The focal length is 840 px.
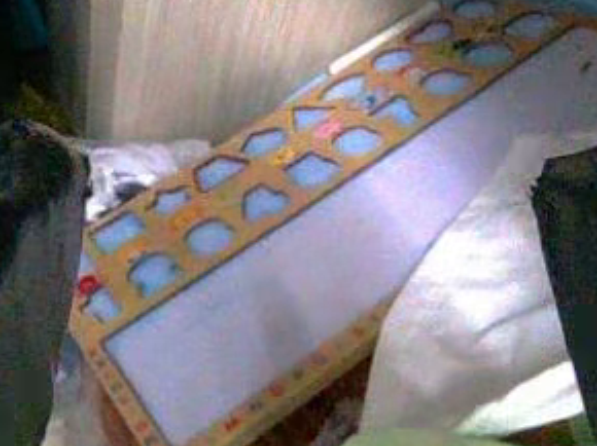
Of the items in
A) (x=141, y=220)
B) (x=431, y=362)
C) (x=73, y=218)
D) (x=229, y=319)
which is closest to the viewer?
(x=73, y=218)

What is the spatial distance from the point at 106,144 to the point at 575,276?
0.471 meters

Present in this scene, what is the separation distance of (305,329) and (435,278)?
0.064 metres

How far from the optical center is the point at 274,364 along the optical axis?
1.279ft

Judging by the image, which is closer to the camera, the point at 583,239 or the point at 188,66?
the point at 583,239

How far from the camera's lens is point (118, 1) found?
456 mm

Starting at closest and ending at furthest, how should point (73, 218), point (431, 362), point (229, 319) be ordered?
point (73, 218), point (431, 362), point (229, 319)

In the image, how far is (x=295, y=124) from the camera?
53.0cm

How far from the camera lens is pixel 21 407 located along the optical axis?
77 mm

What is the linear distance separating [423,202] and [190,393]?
0.509 feet

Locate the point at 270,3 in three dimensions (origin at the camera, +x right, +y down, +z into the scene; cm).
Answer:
(-1.7, -13.4, 50.2)

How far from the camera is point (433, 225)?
0.434 m

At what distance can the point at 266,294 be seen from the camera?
0.423 metres

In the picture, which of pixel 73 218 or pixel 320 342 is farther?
pixel 320 342

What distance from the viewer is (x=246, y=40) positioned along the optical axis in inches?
20.40

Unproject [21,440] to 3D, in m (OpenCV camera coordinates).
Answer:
(-0.026, 0.020, 0.078)

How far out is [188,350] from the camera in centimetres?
41.0

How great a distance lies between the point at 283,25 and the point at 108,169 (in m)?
0.144

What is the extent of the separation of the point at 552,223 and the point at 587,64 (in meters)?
0.429

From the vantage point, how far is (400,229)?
43.7 cm

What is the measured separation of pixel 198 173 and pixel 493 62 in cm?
19.5

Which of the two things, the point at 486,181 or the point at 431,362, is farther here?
the point at 486,181

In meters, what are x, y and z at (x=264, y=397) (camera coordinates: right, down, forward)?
(-0.016, 0.075, 0.377)
